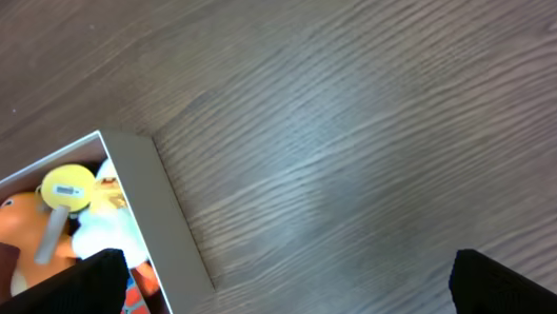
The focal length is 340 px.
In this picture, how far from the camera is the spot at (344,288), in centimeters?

36 centimeters from the camera.

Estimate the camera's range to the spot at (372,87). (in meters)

Its depth is about 0.36 meters.

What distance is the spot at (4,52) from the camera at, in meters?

It's roughly 0.45 meters from the lens.

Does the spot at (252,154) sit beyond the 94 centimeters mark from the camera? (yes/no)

No

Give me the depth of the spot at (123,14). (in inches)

The camera is 16 inches from the spot at (123,14).

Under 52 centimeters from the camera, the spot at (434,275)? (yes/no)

Yes

